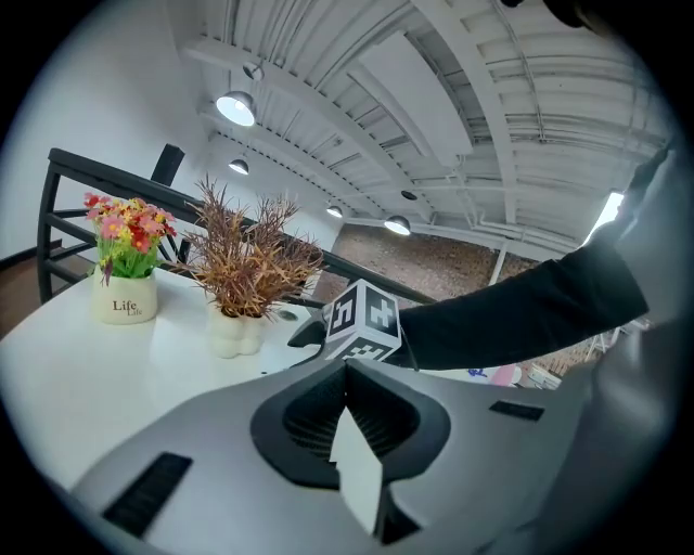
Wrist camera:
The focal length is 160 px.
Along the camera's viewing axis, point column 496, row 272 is 3.31 metres out.
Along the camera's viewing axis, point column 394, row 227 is 4.02 metres out.
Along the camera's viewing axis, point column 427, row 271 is 5.00 metres out.
